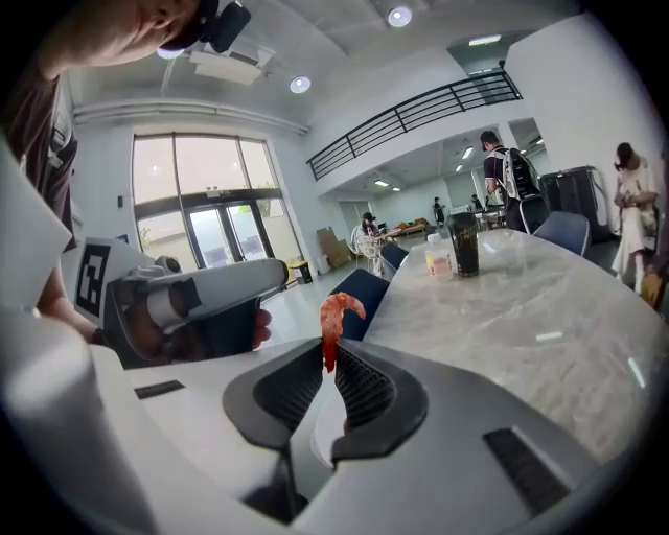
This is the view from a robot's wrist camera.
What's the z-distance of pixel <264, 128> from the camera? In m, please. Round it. 3.5 m
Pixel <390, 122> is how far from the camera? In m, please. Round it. 3.0 m
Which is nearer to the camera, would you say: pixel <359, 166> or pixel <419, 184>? pixel <359, 166>
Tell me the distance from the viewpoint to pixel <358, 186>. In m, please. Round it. 5.1 m
